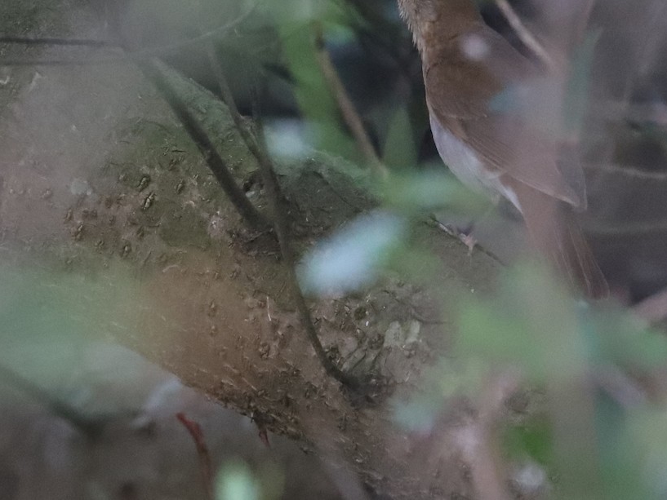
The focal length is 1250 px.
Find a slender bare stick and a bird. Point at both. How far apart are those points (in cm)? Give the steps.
Slender bare stick: pixel (279, 226), depth ~ 50.8 cm
Bird: pixel (495, 118), depth ~ 63.6 cm
Gap in the image plane ~ 12.9 cm
Depth gap = 63.6 - 50.8 = 12.8 cm
Straight-line distance = sqrt(gap in the image plane**2 + depth gap**2) = sqrt(12.9**2 + 12.8**2) = 18.2 cm
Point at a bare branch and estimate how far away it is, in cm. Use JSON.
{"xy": [505, 5], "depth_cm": 56.9}
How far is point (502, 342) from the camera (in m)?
0.43
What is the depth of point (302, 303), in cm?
50.0
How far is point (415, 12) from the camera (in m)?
0.75
